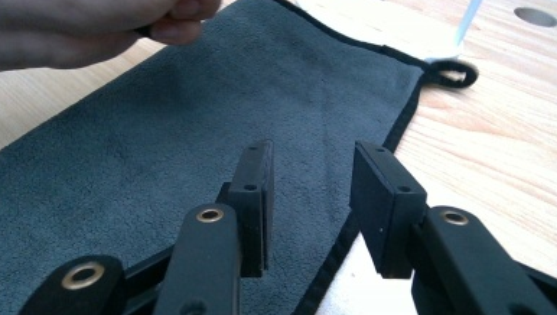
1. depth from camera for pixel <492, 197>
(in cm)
19.5
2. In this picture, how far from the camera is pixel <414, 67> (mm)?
254
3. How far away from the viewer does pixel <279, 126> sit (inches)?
8.5
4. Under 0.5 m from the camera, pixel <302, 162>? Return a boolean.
True
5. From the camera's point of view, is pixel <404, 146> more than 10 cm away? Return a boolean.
True
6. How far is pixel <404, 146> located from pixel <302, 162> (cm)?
7.9
